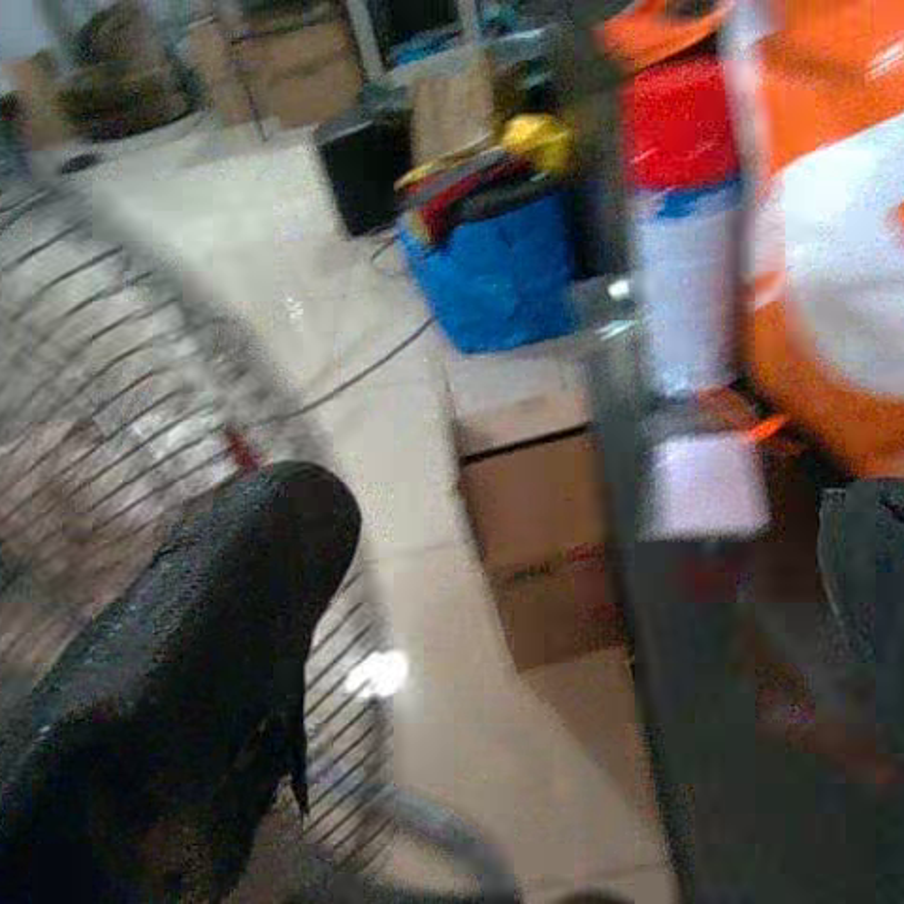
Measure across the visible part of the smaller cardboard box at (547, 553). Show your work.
Real size ≈ 35.7 cm
Edges: (512, 405), (572, 658)
Size in the image = √((572 − 512)² + (658 − 405)²) = 260 px
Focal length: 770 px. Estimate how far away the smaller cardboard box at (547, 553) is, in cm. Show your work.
Depth = focal length × real size ÷ size in the image = 770 × 35.7 ÷ 260 = 105.7 cm
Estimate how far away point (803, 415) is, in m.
0.41
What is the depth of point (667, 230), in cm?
42.6
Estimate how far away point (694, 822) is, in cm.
31.5
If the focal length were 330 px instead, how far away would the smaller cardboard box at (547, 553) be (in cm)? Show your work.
Depth = focal length × real size ÷ size in the image = 330 × 35.7 ÷ 260 = 45.3 cm
